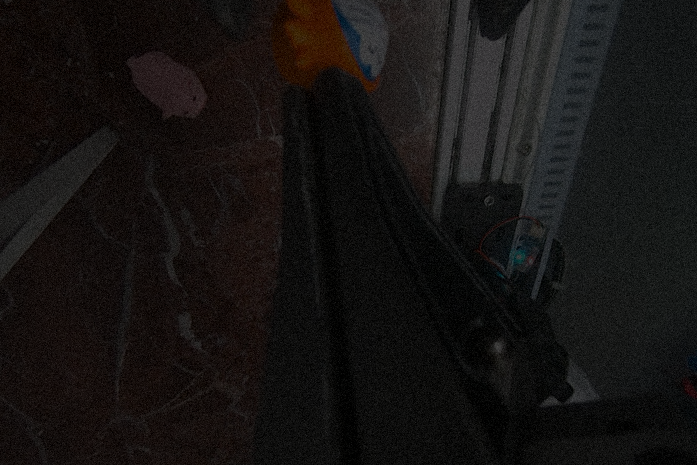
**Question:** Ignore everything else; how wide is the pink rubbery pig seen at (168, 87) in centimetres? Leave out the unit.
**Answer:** 3.3

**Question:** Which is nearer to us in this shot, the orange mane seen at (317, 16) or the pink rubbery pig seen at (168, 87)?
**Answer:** orange mane

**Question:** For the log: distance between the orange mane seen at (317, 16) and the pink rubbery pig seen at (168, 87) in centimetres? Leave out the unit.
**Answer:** 23.1

